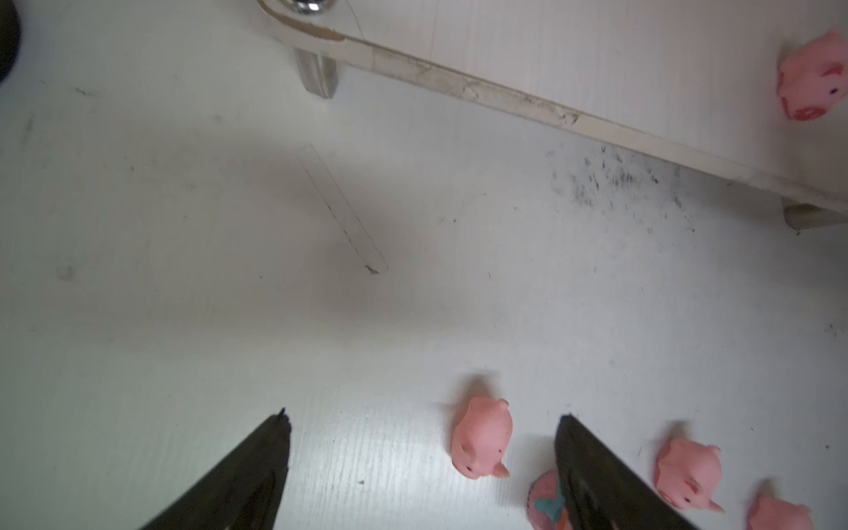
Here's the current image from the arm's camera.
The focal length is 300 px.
Question: Suppose a caption reads 'the peach-pink toy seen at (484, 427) appears on the right side of the piglet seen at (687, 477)'. Is the caption in error?
Answer: yes

Question: If this photo were rotated 90 degrees clockwise, would the piglet be above or below the peach-pink toy?
Answer: below

